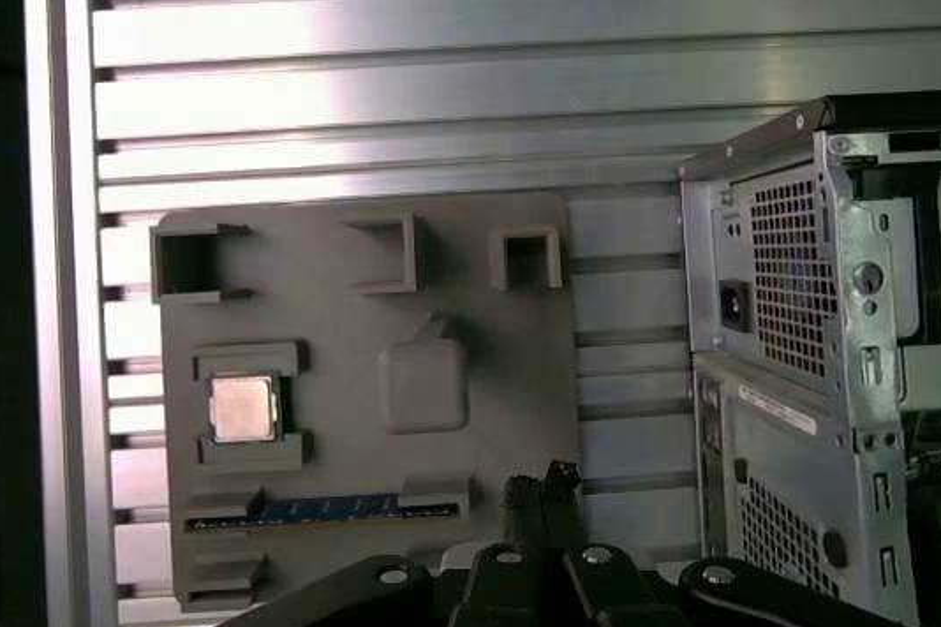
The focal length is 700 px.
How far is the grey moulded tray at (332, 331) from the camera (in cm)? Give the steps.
True span: about 21.9 cm
Edge pixels: (165, 414), (574, 387)
Apparent span = sqrt((574 - 165)^2 + (414 - 387)^2) = 410 px
Distance = focal length * true span / apparent span = 700 * 21.9 / 410 = 37.4 cm
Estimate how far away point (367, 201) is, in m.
0.383
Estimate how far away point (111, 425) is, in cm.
37.7
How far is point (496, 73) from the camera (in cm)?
38.6
